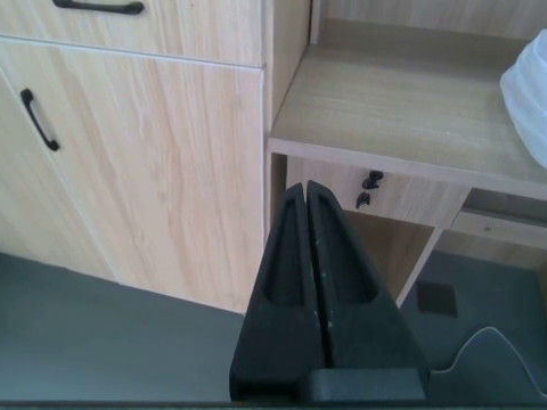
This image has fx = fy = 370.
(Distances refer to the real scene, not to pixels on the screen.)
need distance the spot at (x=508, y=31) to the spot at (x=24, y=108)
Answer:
853mm.
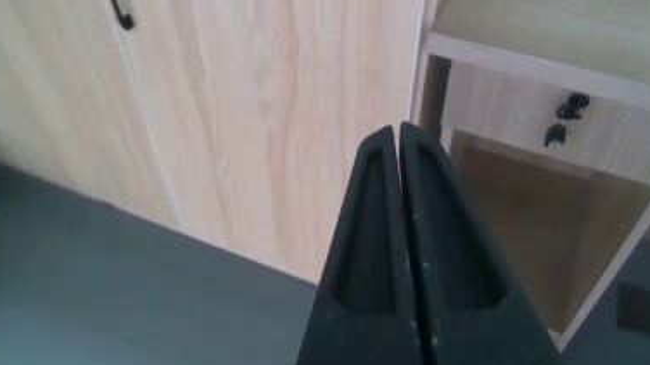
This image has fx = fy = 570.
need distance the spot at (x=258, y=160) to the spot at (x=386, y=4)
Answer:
309mm.
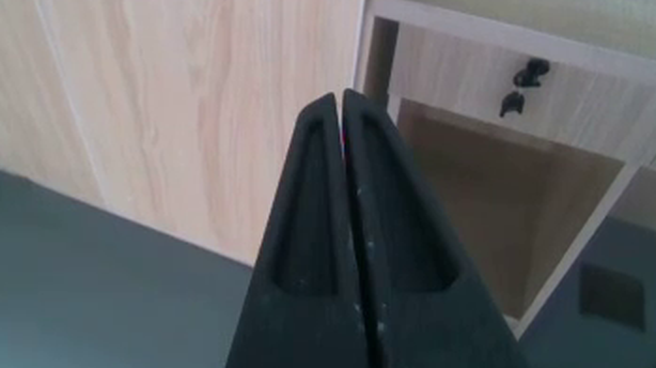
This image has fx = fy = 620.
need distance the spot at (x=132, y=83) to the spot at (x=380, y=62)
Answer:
297mm.
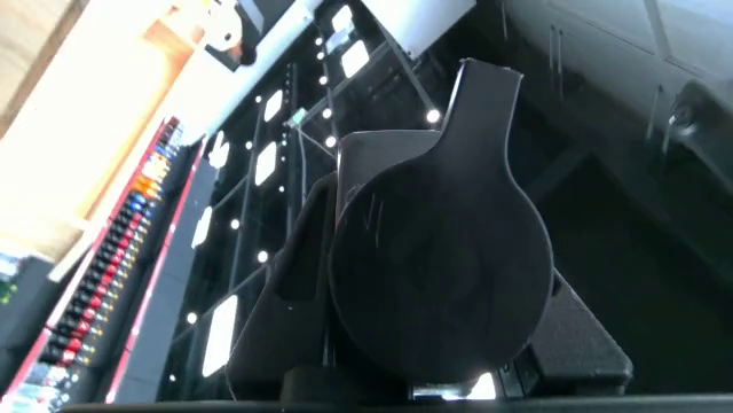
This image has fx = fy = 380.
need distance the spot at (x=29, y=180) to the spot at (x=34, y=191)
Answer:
22mm.
